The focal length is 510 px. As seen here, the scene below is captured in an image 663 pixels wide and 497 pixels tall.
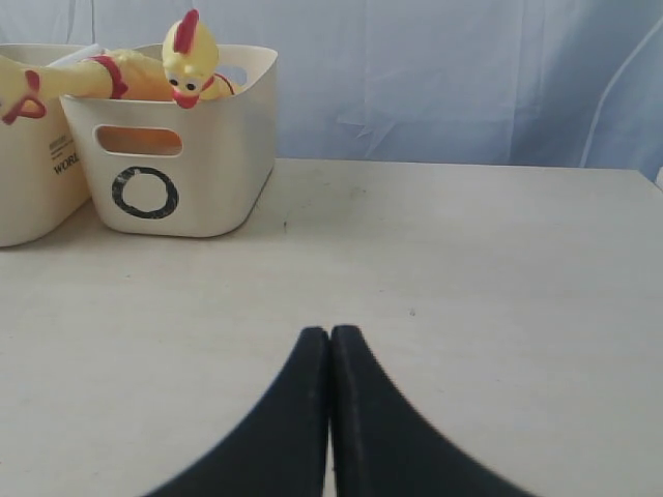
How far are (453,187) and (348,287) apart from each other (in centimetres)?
24.4

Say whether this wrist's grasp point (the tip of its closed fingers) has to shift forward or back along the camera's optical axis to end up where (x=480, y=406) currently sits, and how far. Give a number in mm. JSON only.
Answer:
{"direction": "forward", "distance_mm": 226}

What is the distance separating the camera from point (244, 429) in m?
0.076

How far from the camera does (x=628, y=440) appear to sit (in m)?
0.324

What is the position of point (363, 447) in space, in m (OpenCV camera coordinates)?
(0.004, 0.030, 0.070)

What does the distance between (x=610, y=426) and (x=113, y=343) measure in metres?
0.353

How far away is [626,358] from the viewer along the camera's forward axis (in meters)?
0.385

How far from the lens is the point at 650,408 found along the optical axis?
0.346m

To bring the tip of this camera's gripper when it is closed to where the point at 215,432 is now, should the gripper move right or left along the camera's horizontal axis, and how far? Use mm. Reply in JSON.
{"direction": "left", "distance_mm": 72}

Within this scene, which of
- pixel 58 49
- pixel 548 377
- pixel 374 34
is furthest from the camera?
pixel 374 34

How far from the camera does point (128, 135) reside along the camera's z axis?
45.7 cm

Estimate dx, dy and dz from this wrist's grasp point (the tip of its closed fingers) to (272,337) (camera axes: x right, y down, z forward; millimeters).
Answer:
(-45, 54, 279)

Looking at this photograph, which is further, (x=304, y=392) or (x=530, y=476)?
(x=530, y=476)

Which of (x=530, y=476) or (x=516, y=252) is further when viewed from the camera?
(x=516, y=252)

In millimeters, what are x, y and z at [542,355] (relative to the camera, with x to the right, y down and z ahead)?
(159, 97, 387)

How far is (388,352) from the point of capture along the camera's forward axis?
1.269ft

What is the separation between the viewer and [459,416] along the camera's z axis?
1.110ft

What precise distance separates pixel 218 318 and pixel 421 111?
0.497 metres

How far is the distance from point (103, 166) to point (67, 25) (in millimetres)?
427

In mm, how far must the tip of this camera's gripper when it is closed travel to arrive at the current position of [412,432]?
48

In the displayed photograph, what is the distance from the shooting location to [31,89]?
36.1 centimetres

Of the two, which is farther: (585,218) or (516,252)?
(585,218)

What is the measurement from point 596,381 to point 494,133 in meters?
0.492

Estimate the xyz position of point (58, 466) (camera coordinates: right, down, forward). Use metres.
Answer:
(-0.161, 0.142, 0.304)

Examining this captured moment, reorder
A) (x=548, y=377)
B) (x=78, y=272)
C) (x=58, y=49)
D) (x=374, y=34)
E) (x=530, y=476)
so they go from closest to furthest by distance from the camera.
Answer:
(x=530, y=476) → (x=548, y=377) → (x=78, y=272) → (x=58, y=49) → (x=374, y=34)

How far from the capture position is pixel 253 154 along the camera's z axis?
534mm
